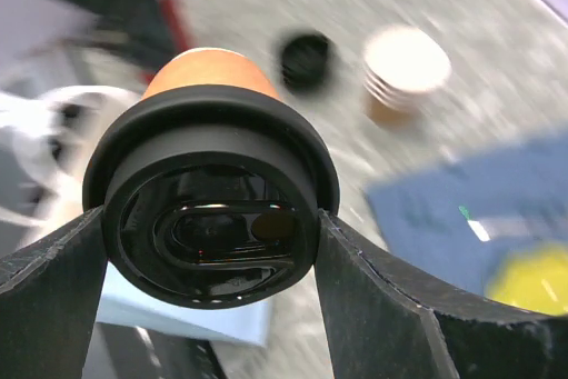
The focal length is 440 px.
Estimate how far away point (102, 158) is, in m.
0.137
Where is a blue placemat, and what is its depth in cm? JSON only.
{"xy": [514, 190], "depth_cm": 57.8}
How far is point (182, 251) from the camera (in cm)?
14.5
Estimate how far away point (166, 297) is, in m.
0.155
